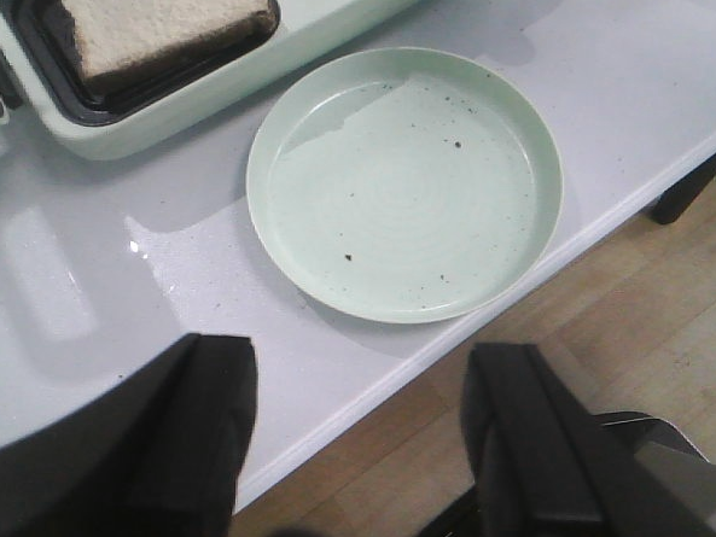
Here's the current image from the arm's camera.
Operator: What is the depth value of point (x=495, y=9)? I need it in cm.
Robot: Approx. 42 cm
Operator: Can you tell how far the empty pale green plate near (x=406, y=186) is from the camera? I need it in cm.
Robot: Approx. 36 cm
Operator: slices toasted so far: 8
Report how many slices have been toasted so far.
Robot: 8 slices
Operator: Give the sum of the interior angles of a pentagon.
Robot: 540 degrees
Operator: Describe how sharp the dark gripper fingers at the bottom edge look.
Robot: blurry, out of focus
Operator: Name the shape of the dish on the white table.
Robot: round
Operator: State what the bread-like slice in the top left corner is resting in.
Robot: The slice is in a dark slot of a pale green appliance.
